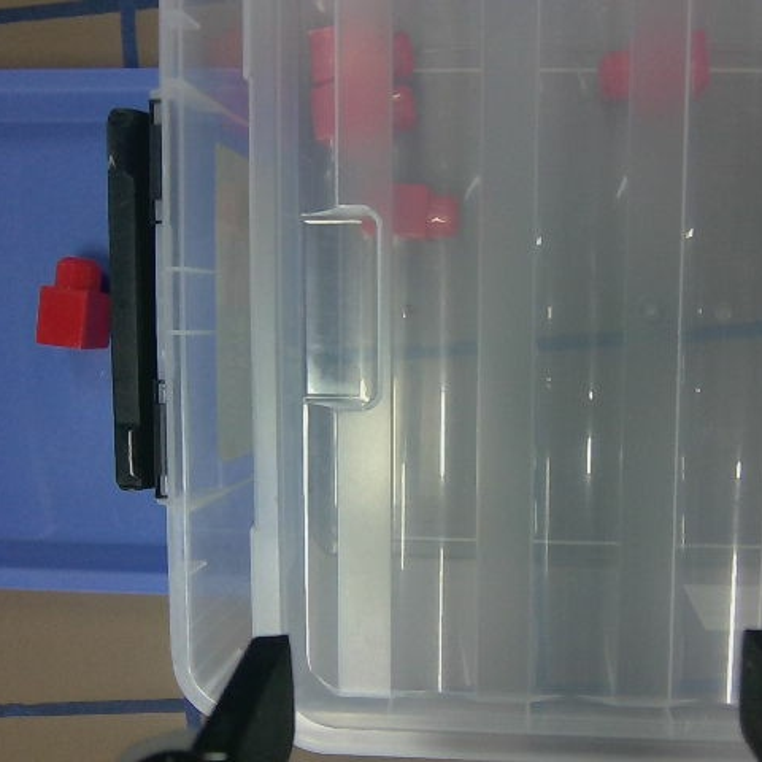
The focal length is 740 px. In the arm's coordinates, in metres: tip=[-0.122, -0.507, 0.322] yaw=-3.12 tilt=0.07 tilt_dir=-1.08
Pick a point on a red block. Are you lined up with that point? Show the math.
Red block: at (75, 308)
Spot straight below the gripper: (495, 449)
Error right in the image ~ -0.254 m
Error up in the image ~ 0.096 m
Image right, in the arm's axes = (cos(yaw), sin(yaw)) = (cos(-3.12), sin(-3.12)) = (-1.000, -0.022)
Image up, in the arm's axes = (-sin(yaw), cos(yaw)) = (0.022, -1.000)
Move = error right * image right + error up * image up = -0.254 * (-1.000, -0.022) + 0.096 * (0.022, -1.000) = (0.256, -0.090) m
Target = tip + move = (-0.122, -0.507) + (0.256, -0.090) = (0.134, -0.597) m
Distance to move = sqrt(0.256**2 + (-0.090)**2) = 0.271 m
Lined up (within 0.02 m)? 0.271 >= 0.02, so no
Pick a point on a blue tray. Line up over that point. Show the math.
Blue tray: at (35, 515)
Spot straight below the gripper: (495, 449)
Error right in the image ~ -0.308 m
Error up in the image ~ -0.039 m
Image right, in the arm's axes = (cos(yaw), sin(yaw)) = (cos(-3.12), sin(-3.12)) = (-1.000, -0.022)
Image up, in the arm's axes = (-sin(yaw), cos(yaw)) = (0.022, -1.000)
Move = error right * image right + error up * image up = -0.308 * (-1.000, -0.022) + (-0.039) * (0.022, -1.000) = (0.307, 0.046) m
Target = tip + move = (-0.122, -0.507) + (0.307, 0.046) = (0.185, -0.461) m
Distance to move = sqrt(0.307**2 + 0.046**2) = 0.310 m
Lined up to begin with (within 0.02 m)? 0.310 >= 0.02, so no
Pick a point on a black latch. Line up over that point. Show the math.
Black latch: at (135, 135)
Spot straight below the gripper: (495, 449)
Error right in the image ~ -0.158 m
Error up in the image ~ 0.163 m
Image right, in the arm's axes = (cos(yaw), sin(yaw)) = (cos(-3.12), sin(-3.12)) = (-1.000, -0.022)
Image up, in the arm's axes = (-sin(yaw), cos(yaw)) = (0.022, -1.000)
Move = error right * image right + error up * image up = -0.158 * (-1.000, -0.022) + 0.163 * (0.022, -1.000) = (0.162, -0.160) m
Target = tip + move = (-0.122, -0.507) + (0.162, -0.160) = (0.040, -0.667) m
Distance to move = sqrt(0.162**2 + (-0.160)**2) = 0.228 m
Lined up to begin with (within 0.02 m)? 0.228 >= 0.02, so no
